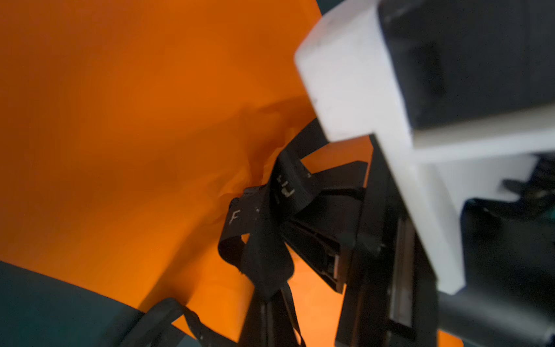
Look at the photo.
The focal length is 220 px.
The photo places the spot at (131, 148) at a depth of 15.7cm.
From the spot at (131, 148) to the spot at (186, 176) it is 4.4cm.
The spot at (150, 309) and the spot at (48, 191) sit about 11.4cm from each other.
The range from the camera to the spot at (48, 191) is 15.1cm.
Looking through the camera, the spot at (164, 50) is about 15.3cm away.
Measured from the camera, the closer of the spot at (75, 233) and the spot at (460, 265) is the spot at (460, 265).
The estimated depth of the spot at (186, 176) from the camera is 16.5cm.
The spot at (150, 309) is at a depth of 17.2cm.
